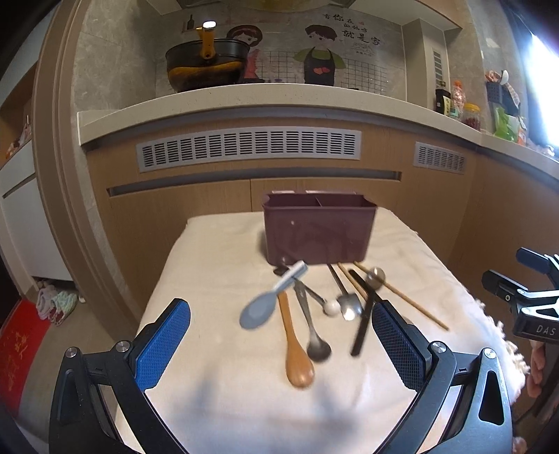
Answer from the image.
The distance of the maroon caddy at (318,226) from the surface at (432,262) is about 25 cm.
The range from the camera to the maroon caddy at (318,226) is 33 cm.
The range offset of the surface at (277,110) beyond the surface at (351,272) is 10 cm.
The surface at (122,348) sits 6 cm from the camera.
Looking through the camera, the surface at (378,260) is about 37 cm away.
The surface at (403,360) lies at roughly 7 cm from the camera.
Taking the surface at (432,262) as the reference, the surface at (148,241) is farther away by 23 cm.
